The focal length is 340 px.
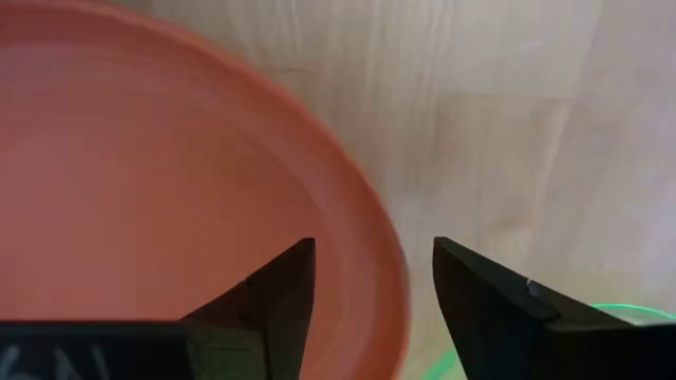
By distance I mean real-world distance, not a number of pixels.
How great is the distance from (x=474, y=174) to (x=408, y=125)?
0.106 ft

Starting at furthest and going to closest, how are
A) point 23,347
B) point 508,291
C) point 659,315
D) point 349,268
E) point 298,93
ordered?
point 659,315 > point 349,268 > point 298,93 > point 508,291 > point 23,347

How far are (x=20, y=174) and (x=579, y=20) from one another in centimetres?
19.0

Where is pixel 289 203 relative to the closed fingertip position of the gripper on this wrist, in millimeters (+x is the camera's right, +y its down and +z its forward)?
(-29, -14, 15)

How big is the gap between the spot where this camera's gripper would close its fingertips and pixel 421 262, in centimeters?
4.1

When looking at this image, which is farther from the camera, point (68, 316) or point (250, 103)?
point (68, 316)

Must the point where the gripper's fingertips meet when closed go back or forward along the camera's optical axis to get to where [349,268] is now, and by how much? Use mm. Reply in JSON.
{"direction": "forward", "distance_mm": 27}

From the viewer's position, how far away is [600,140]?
0.408 feet

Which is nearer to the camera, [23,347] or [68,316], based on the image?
[23,347]

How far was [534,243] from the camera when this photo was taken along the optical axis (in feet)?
0.458

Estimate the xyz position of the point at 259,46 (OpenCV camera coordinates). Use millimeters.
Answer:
(-26, -46, 108)

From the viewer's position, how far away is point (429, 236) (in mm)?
137

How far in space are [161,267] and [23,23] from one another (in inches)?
3.40

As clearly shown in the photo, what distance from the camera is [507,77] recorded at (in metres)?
0.115

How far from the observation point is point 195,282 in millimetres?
132

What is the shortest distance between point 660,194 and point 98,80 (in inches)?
8.11

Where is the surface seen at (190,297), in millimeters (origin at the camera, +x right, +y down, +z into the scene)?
(-59, 41, 134)

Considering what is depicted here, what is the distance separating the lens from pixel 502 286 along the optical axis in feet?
0.233

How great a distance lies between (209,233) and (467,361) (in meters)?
0.093

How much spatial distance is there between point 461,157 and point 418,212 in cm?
2.6

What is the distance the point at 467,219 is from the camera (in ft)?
0.441

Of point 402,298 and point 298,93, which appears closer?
point 298,93

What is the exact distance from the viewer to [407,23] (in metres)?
0.107

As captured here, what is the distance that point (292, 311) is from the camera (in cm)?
7.5

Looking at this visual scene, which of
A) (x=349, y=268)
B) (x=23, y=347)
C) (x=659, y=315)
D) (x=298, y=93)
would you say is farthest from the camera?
(x=659, y=315)

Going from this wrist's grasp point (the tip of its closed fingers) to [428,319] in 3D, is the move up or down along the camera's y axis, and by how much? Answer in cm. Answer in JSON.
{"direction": "down", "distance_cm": 3.8}

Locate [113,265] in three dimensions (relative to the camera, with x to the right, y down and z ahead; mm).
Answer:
(-85, 27, 127)
